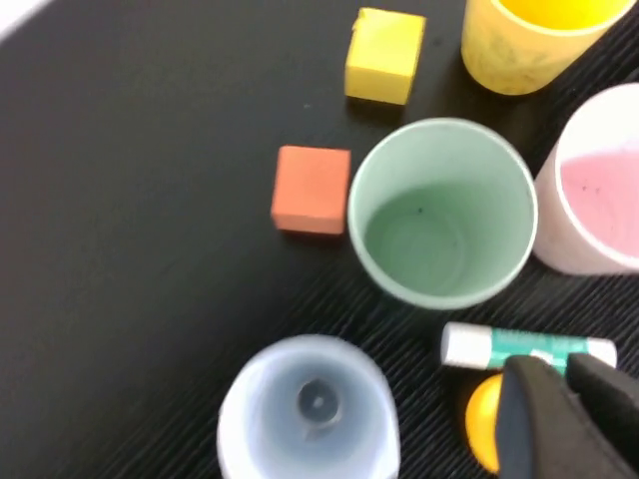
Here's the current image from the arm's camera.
How far is the green cup at (439, 225) to the orange cube at (312, 187) (centimeters)? Use a full sentence.
The straight-line distance between the green cup at (439, 225) and the orange cube at (312, 187) is 8.2 cm.
Give an estimate of the distance between the surface at (207, 351) and the surface at (359, 102). Measure in centimeters. Use a full sentence.
Between the surface at (207, 351) and the surface at (359, 102), the distance is 16.9 cm.
Is distance camera to the surface at (381, 35) smaller than 50 cm?
yes
Can you tell how far the orange cube at (312, 187) is from the camera (centimeters)? Use a full sentence.
Judging by eye, the orange cube at (312, 187) is 30.1 cm from the camera.
From the surface at (427, 352), how far is the surface at (386, 335) (centimeters)? Use a full sentence.
distance from the surface at (427, 352) to the surface at (386, 335) is roughly 2.3 cm
How far does the green cup at (439, 225) lie from the point of view of this shot (centimeters)? Use a full sentence.
Relative to the camera, the green cup at (439, 225) sits at a depth of 33.9 cm.
